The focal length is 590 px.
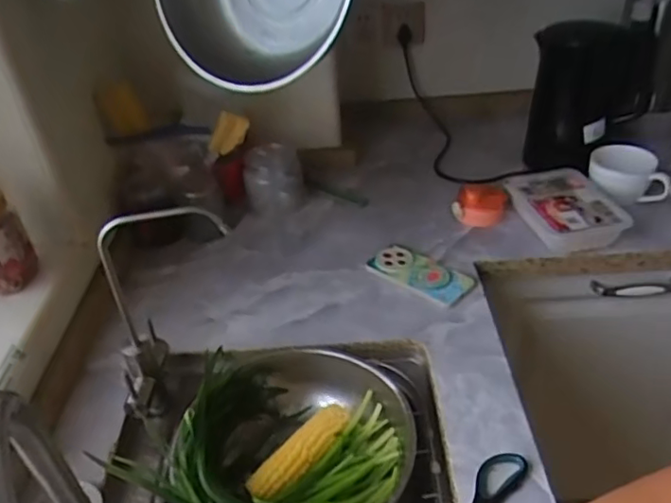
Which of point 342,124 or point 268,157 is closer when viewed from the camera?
point 268,157

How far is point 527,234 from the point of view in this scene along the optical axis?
0.955 meters

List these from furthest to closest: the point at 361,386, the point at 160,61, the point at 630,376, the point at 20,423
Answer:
the point at 630,376
the point at 160,61
the point at 361,386
the point at 20,423

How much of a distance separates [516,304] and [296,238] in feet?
1.307

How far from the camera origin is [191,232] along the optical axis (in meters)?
1.014

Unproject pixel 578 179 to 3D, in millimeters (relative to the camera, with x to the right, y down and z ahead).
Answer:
(417, -124, 1021)

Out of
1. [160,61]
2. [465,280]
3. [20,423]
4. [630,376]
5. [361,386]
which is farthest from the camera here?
[630,376]

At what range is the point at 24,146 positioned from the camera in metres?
0.816

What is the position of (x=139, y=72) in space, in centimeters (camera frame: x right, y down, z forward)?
(-36.6, -33.5, 109.5)

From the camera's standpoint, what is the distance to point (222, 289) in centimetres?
93.7

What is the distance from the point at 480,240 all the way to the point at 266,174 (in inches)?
15.69

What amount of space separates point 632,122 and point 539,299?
389 mm

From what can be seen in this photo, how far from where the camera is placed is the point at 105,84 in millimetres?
956

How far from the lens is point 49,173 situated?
0.847 metres

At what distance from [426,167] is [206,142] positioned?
1.438 ft

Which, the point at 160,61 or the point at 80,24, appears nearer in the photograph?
the point at 80,24

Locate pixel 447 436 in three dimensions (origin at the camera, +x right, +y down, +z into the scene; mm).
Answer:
(129, 215, 688)

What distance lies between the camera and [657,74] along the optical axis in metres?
1.162

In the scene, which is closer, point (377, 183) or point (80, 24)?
point (80, 24)

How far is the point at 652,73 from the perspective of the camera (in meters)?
1.158

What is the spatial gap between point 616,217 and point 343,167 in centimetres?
54.4

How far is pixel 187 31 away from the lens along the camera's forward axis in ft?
2.638

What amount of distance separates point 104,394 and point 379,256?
452mm
